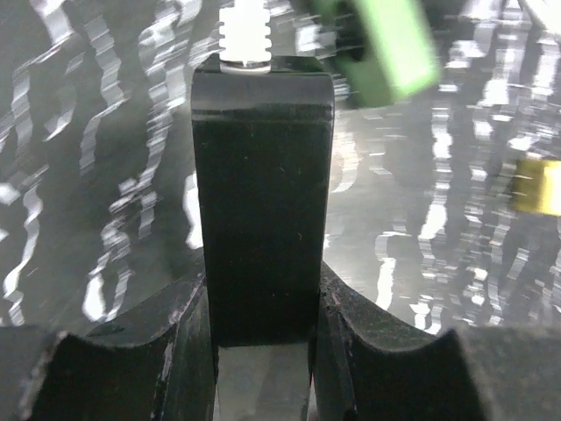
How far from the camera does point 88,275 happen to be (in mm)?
218

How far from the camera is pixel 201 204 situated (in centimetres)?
8.9

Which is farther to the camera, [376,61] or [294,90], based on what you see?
[376,61]

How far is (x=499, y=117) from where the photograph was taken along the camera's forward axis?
296 mm

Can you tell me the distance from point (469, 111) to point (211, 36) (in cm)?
19.6

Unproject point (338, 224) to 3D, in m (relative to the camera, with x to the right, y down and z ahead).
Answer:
(0.040, 0.010, 0.265)

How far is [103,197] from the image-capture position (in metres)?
0.214

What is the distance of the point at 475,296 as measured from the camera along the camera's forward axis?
12.35 inches

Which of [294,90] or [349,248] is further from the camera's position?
[349,248]

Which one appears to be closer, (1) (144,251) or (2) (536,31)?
(1) (144,251)

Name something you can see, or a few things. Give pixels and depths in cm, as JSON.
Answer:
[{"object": "black plug", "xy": [264, 175], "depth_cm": 8.6}]

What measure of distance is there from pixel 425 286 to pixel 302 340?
0.212 meters

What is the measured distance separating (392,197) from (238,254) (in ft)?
0.663

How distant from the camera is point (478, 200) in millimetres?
301

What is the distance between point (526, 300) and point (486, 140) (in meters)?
0.148

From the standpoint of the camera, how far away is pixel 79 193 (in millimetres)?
210

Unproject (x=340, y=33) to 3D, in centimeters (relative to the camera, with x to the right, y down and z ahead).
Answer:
(3.7, -10.9, 23.6)

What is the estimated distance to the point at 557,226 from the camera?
0.332 metres
